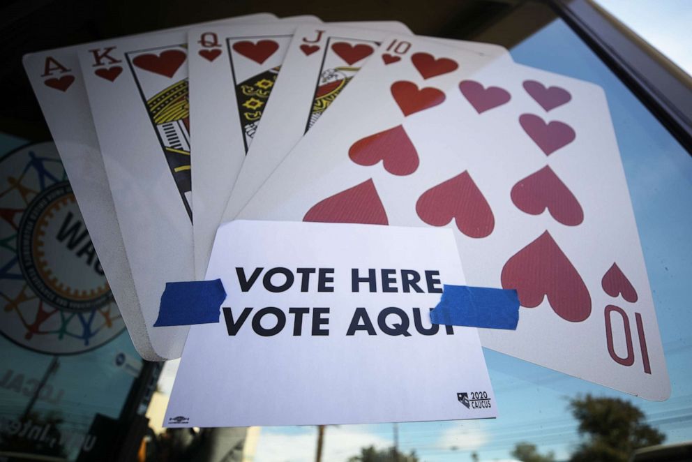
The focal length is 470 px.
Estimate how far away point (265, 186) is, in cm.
54.9
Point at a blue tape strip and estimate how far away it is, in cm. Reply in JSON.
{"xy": [477, 307], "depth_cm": 48.9}
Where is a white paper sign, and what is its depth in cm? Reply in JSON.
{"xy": [331, 332], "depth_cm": 45.1}
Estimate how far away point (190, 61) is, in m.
0.683
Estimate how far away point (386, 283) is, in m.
0.485
